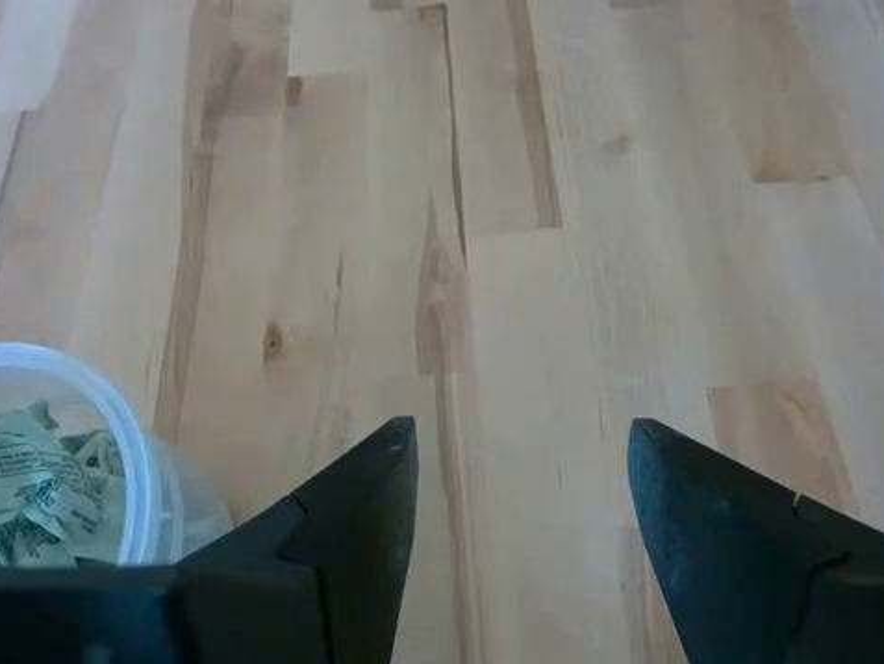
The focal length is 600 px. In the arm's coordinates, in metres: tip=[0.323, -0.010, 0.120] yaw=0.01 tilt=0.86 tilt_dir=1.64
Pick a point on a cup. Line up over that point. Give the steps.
Cup: at (12, 479)
Going straight down, the gripper lands at: (524, 554)
Error right in the picture ~ -0.127 m
Error up in the picture ~ 0.004 m
Picture right, in the arm's axes = (cos(yaw), sin(yaw)) = (cos(0.01), sin(0.01)) = (1.000, 0.010)
Picture up, in the arm's axes = (-sin(yaw), cos(yaw)) = (-0.010, 1.000)
Move = error right * picture right + error up * picture up = -0.127 * (1.000, 0.010) + 0.004 * (-0.010, 1.000) = (-0.127, 0.003) m
Target = tip + move = (0.323, -0.010) + (-0.127, 0.003) = (0.196, -0.007) m
Distance to move = sqrt((-0.127)**2 + 0.003**2) = 0.127 m
Lined up before moving (within 0.02 m)? 0.127 >= 0.02, so no
